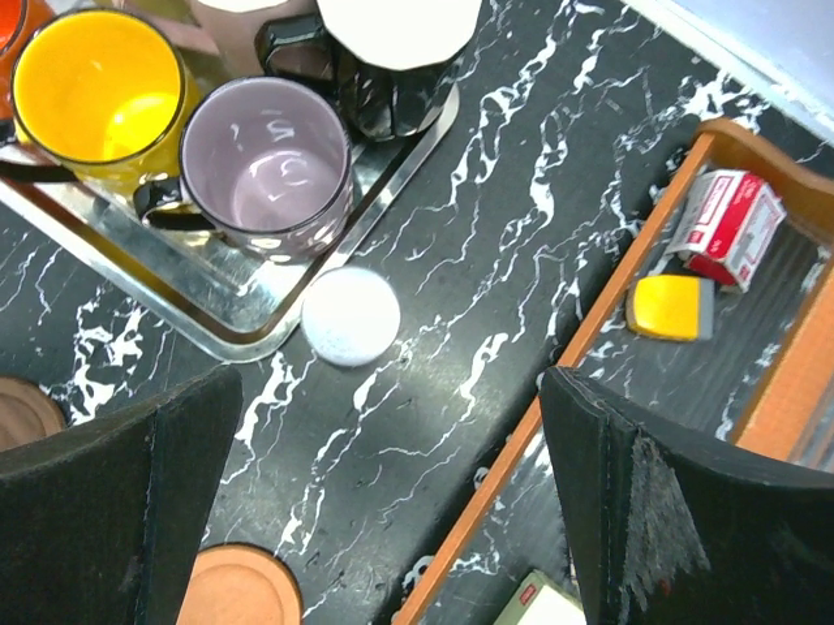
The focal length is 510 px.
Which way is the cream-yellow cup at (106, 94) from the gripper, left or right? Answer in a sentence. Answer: For the cream-yellow cup at (106, 94), it's left.
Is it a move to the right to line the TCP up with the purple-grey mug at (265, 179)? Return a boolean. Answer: false
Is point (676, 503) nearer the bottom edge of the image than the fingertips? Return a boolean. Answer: True.
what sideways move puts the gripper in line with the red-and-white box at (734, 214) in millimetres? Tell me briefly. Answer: 225 millimetres right.
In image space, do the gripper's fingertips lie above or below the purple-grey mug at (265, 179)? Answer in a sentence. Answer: In the picture, the gripper's fingertips are below the purple-grey mug at (265, 179).
